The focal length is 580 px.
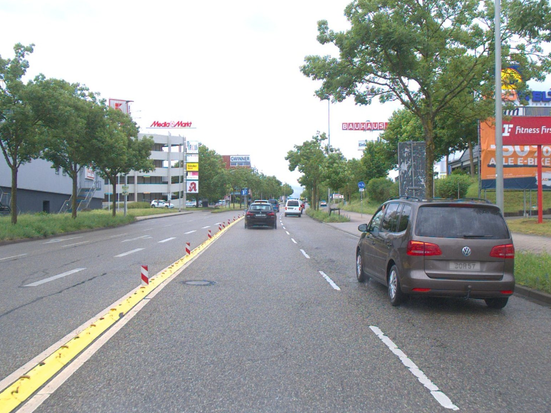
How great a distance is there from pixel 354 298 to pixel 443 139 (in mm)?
51779

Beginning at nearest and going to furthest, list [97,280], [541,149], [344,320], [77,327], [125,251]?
[77,327], [344,320], [97,280], [125,251], [541,149]

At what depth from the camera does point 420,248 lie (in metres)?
7.93

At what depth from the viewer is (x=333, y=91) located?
1978cm

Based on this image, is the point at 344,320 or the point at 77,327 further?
the point at 344,320

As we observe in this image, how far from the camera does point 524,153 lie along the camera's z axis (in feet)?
107

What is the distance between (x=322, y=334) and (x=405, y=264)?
2352 millimetres

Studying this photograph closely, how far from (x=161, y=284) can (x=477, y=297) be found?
5.54 m

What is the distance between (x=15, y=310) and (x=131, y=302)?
175 centimetres

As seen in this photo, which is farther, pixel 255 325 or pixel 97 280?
pixel 97 280

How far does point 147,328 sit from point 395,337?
2.96 meters

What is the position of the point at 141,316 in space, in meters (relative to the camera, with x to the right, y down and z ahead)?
(-1.78, 1.40, 7.71)

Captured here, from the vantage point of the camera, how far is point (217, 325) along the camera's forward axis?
23.9 ft

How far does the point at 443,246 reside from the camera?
305 inches

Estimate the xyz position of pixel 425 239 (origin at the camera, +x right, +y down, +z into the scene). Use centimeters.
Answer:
(201, 42, 781)

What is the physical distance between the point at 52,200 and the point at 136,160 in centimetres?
2858

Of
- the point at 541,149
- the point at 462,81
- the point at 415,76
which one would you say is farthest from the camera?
the point at 541,149

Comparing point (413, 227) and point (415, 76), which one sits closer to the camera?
point (413, 227)

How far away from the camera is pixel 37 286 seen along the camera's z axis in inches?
431

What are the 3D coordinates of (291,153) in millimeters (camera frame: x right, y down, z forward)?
(2075, -6588, 75871)

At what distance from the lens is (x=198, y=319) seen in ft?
25.2

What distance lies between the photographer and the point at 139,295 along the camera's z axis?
30.0 ft

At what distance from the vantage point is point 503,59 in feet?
53.4
